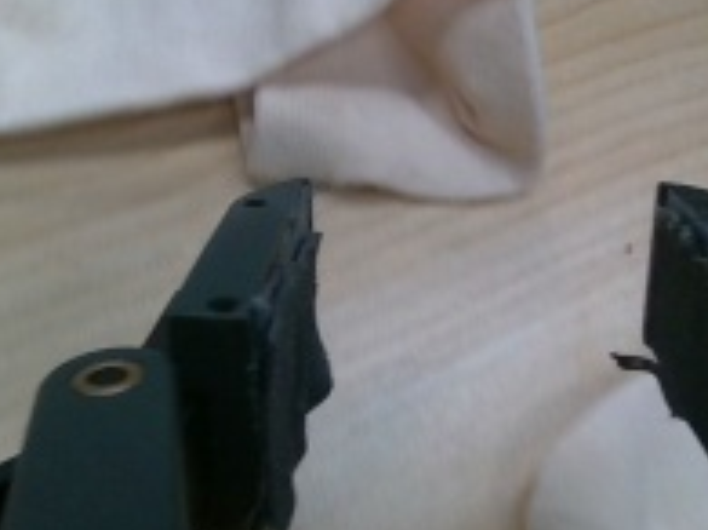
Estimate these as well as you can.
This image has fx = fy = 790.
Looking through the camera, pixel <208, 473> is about 0.077 meters away.
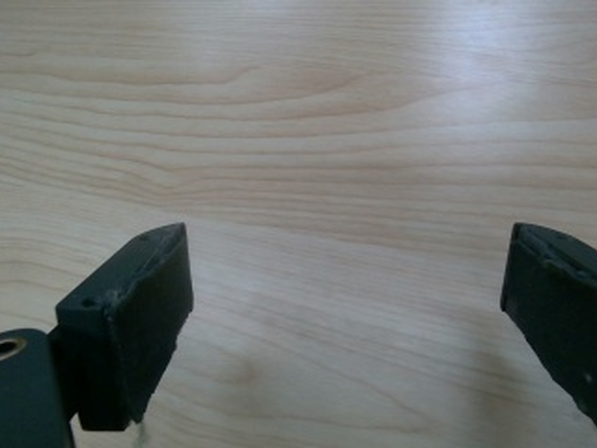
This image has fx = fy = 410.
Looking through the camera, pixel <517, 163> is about 0.140 meters away.
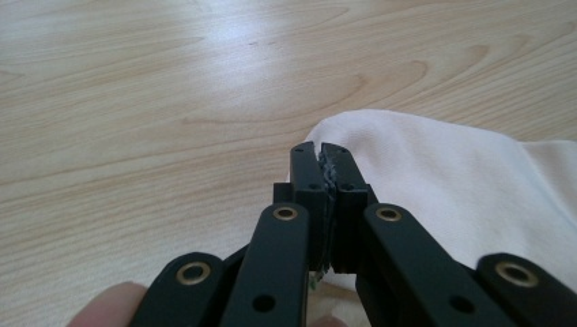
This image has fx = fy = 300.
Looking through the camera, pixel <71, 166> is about 0.122 meters away.
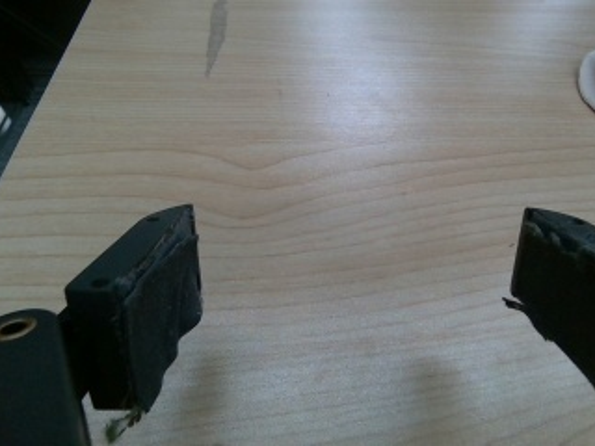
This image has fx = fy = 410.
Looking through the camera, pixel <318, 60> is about 0.213 meters away.
